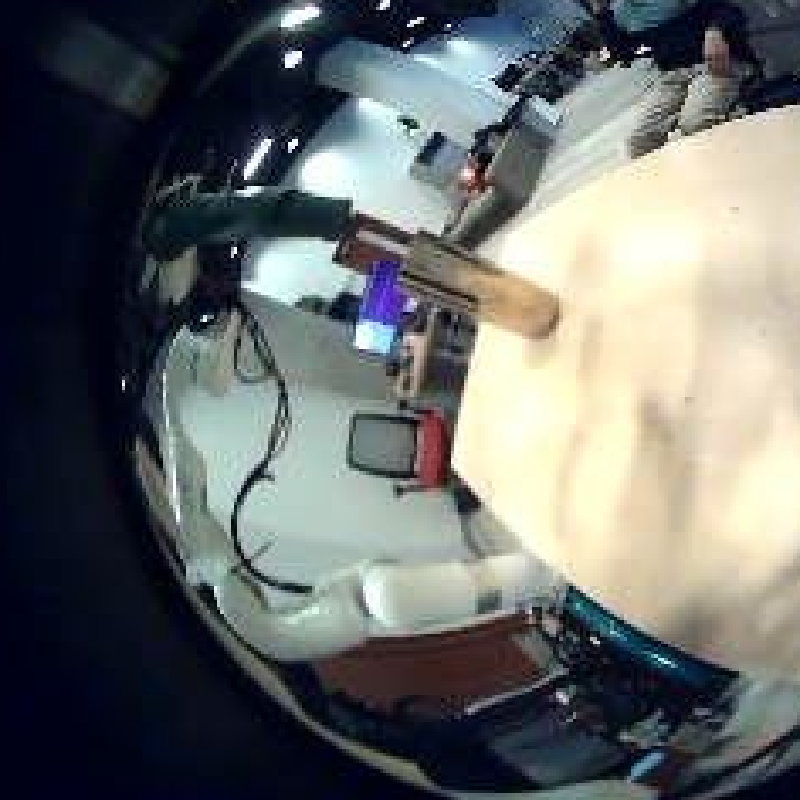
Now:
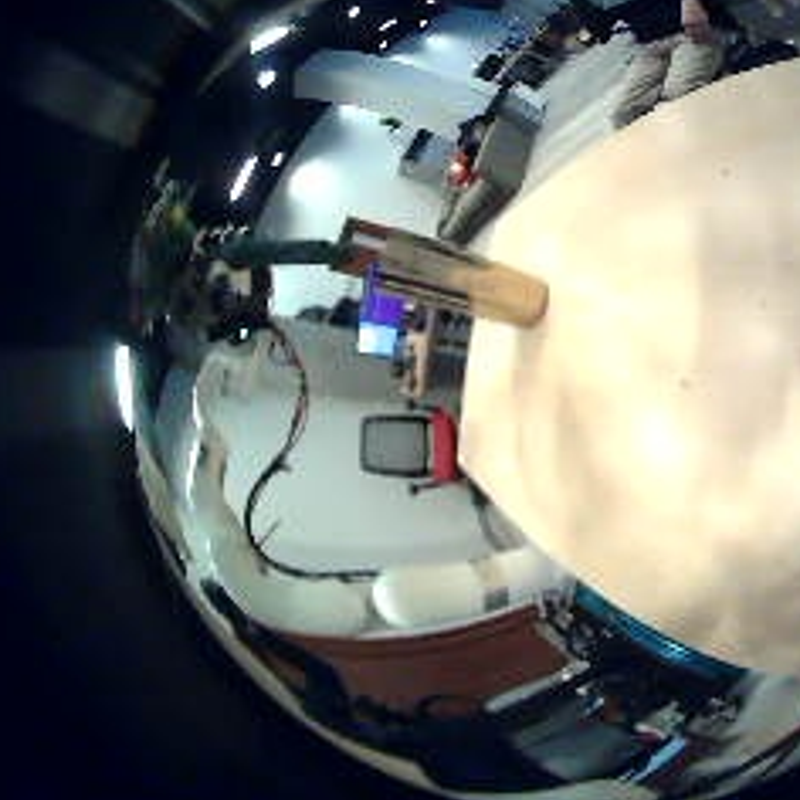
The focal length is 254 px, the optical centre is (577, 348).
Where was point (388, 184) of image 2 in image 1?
[398, 183]
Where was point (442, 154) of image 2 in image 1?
[454, 158]
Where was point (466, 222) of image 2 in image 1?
[471, 228]
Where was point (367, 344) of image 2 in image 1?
[364, 340]
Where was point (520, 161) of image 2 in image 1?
[531, 173]
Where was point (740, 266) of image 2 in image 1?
[742, 297]
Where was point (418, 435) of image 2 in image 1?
[407, 436]
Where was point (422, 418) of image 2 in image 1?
[411, 420]
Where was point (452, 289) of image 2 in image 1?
[464, 293]
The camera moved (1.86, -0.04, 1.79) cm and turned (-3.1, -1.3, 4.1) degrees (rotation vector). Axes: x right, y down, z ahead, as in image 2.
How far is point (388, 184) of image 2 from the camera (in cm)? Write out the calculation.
In image 1: (398, 183)
Lens distortion: too large to triangulate
Depth by eye ≈ 258.9 cm
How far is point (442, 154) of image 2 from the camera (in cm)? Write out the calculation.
In image 1: (454, 158)
Lens distortion: too large to triangulate
Depth by eye ≈ 257.2 cm
